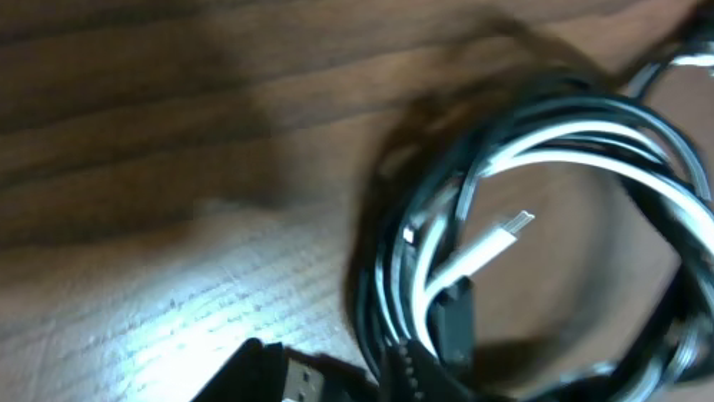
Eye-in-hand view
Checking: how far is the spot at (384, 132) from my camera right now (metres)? 0.134 metres
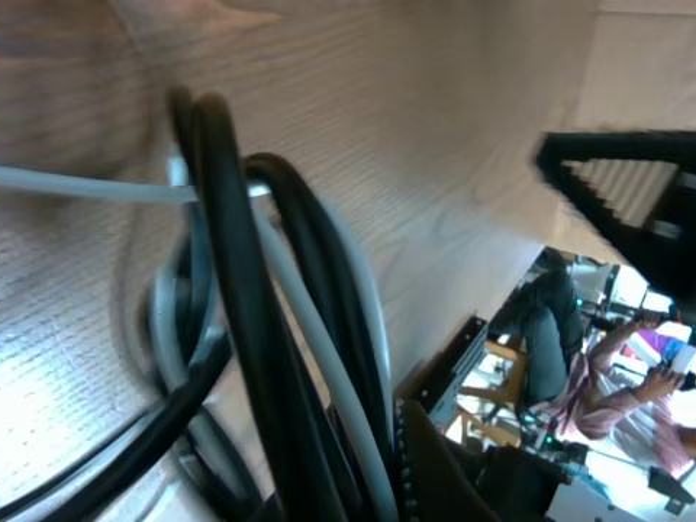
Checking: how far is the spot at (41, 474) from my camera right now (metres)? 0.194 metres
